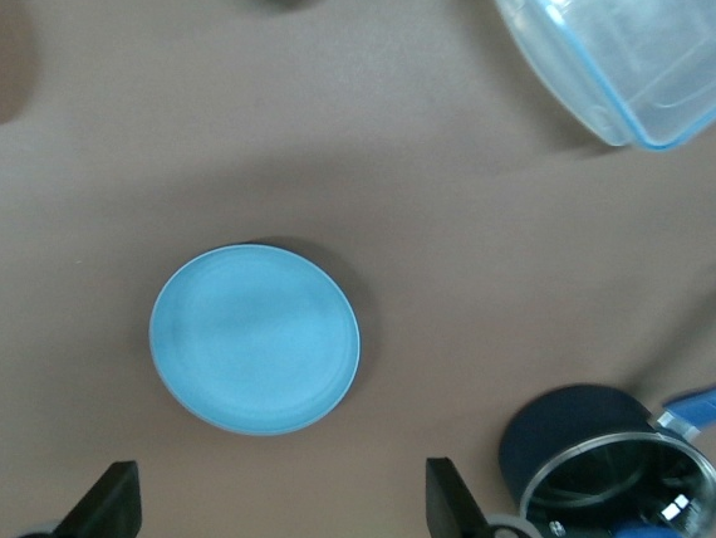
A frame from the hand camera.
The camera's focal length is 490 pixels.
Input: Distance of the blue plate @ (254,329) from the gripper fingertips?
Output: 0.314m away.
